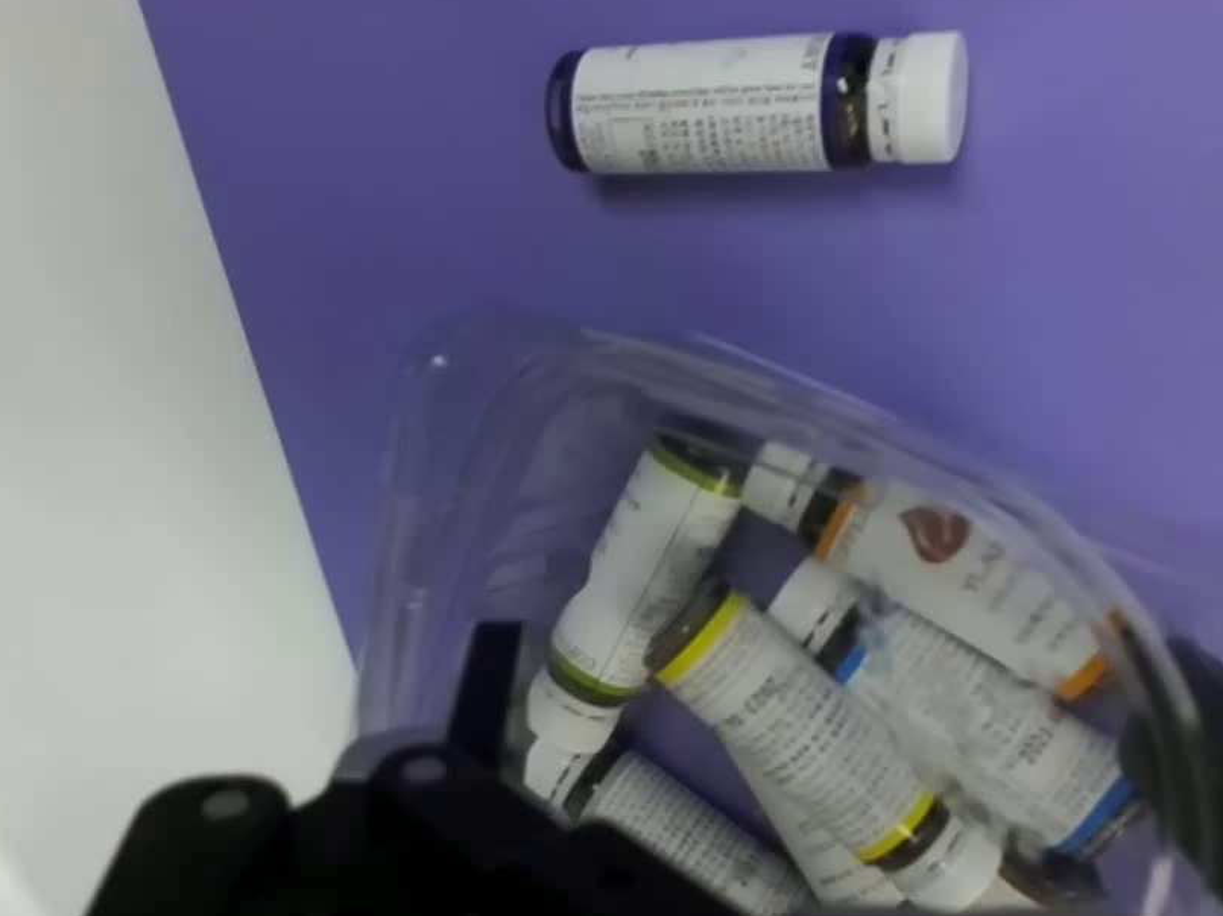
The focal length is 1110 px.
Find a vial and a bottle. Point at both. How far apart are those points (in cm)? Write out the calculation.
Vial: at (985, 731), depth ≈ 21.6 cm
Bottle: at (822, 101), depth ≈ 19.9 cm
Difference in the image plane ≈ 12.1 cm
Depth difference = 21.6 - 19.9 = 1.7 cm
Distance = √(difference in the image plane² + depth difference²) = √(12.1² + 1.7²) = 12.2 cm
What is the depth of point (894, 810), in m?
0.21
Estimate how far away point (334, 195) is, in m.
0.28
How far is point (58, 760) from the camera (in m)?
0.40
